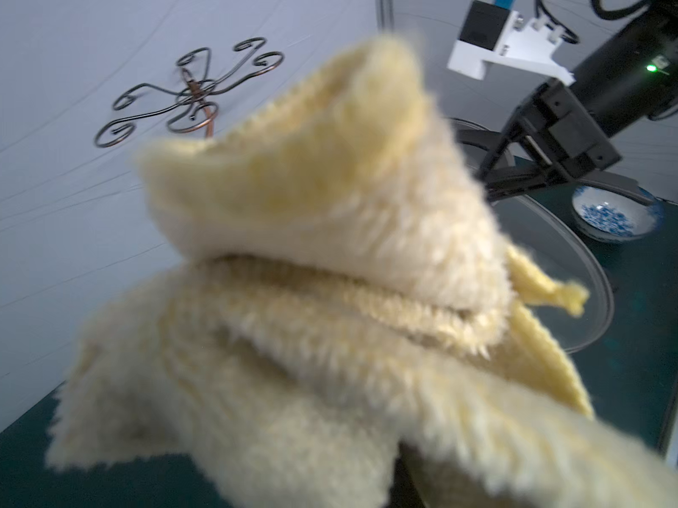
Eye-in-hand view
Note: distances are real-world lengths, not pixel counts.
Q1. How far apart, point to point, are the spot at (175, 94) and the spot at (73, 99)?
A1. 5.0 in

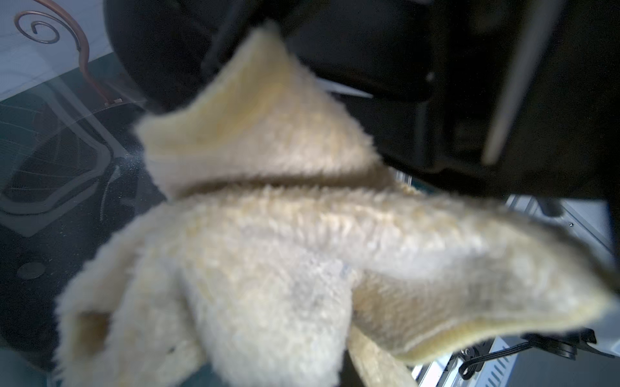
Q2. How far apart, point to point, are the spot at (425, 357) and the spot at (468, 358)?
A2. 16.4 in

